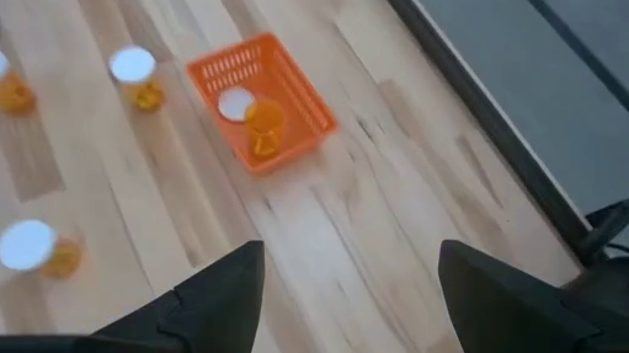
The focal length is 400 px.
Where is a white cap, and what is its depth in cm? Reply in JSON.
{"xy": [27, 239], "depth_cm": 34.6}
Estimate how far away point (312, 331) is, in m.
0.406
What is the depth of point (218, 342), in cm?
7.1
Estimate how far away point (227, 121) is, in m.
0.480
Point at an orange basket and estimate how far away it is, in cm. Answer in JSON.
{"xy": [255, 67], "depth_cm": 49.8}
